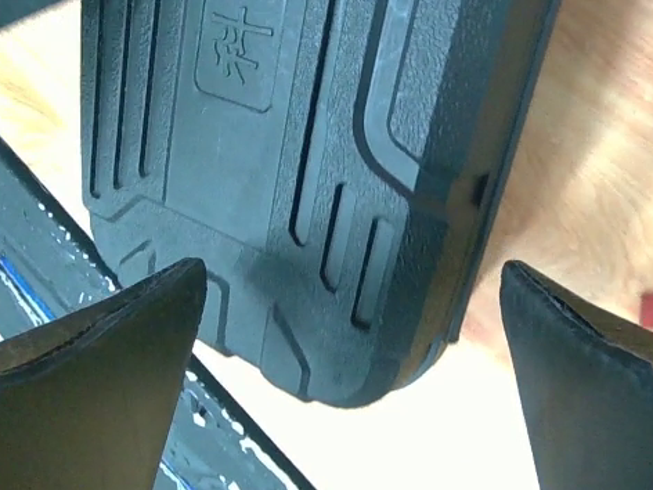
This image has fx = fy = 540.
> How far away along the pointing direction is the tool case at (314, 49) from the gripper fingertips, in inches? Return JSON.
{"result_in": 1.3}
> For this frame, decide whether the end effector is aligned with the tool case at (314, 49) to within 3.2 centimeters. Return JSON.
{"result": false}
